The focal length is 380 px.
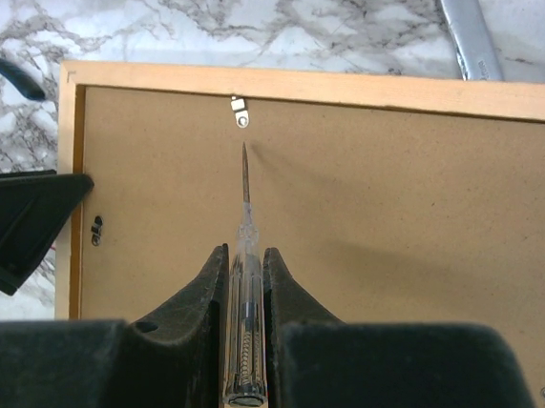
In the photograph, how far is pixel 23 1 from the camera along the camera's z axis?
33.4 centimetres

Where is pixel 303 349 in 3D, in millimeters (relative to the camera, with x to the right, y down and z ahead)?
(3, 13, 32)

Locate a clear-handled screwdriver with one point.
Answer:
[245,338]

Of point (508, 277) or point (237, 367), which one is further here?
point (508, 277)

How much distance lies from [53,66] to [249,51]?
0.612 ft

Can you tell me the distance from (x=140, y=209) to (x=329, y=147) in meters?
0.130

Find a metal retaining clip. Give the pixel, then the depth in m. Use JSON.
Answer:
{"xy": [239, 111], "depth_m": 0.212}

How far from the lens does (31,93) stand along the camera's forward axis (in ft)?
1.034

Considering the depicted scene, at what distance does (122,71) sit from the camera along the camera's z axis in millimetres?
227

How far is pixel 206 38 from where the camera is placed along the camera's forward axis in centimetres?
27.5

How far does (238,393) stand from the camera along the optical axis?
90 mm

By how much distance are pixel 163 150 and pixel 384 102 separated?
13.4 centimetres

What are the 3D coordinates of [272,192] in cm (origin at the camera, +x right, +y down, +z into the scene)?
(0.0, -0.7, 21.2)

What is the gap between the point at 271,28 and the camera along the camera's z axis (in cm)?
25.9

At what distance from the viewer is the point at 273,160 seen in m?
0.209

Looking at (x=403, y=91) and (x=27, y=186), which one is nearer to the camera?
(x=403, y=91)

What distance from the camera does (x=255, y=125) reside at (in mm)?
210

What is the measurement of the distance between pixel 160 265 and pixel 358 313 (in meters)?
0.129

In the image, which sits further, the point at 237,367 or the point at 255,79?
the point at 255,79
